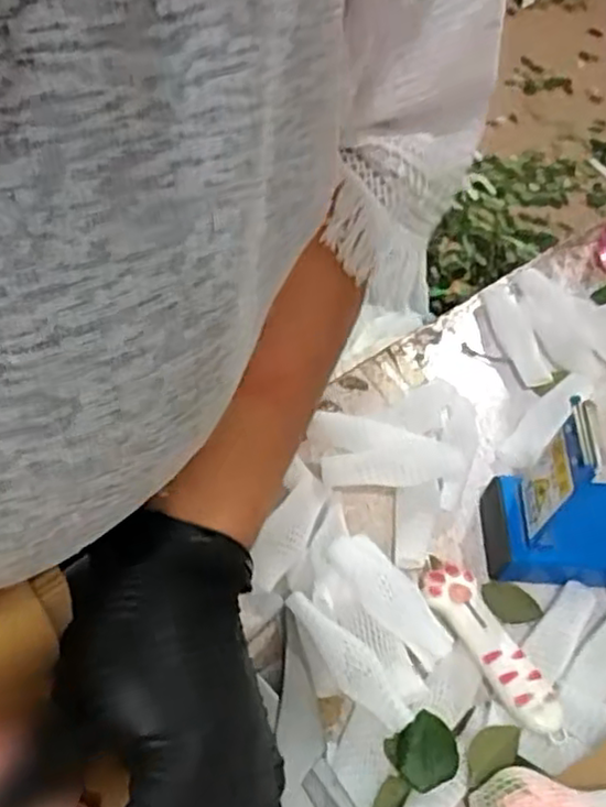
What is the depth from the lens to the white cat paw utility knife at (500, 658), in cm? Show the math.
Edges: (430, 562), (556, 734)
True span across the view ≈ 12.0 cm
Span in pixels = √((556 - 430)² + (734 - 562)²) = 213 px
Focal length ≈ 750 px
Distance = focal length × true span / span in pixels = 750 × 12.0 / 213 = 42.3 cm
